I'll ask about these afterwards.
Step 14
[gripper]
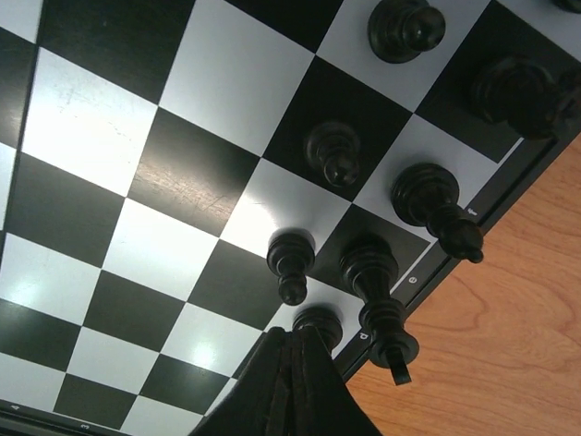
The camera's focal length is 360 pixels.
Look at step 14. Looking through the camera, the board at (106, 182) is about 11.1 centimetres away.
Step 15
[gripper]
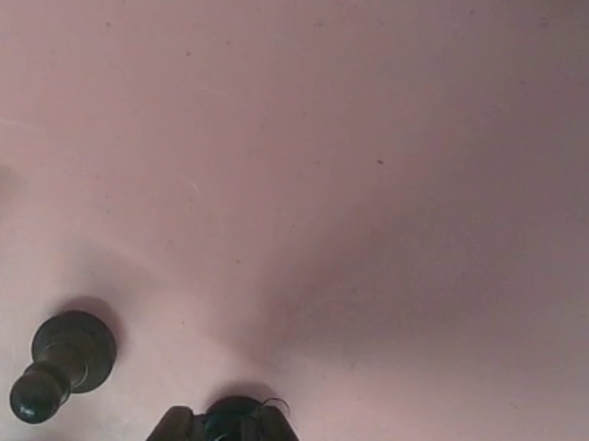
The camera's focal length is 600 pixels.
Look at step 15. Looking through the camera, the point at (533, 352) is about 11.1 centimetres away.
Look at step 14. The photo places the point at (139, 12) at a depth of 8.9 centimetres.
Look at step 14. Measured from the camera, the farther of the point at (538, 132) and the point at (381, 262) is the point at (381, 262).
